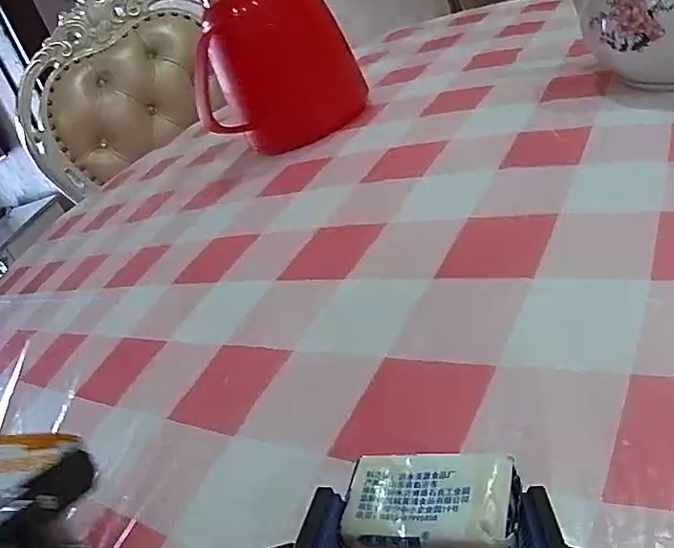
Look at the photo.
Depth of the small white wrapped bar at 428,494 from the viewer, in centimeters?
10.6 centimeters

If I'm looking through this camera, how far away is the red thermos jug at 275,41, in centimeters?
52.6 centimeters

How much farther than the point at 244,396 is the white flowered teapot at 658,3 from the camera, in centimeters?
4.5 centimeters

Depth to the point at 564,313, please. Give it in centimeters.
23.9 centimeters

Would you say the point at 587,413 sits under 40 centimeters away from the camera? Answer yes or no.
yes

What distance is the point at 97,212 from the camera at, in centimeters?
76.2 centimeters

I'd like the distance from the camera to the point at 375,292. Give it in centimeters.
31.2 centimeters

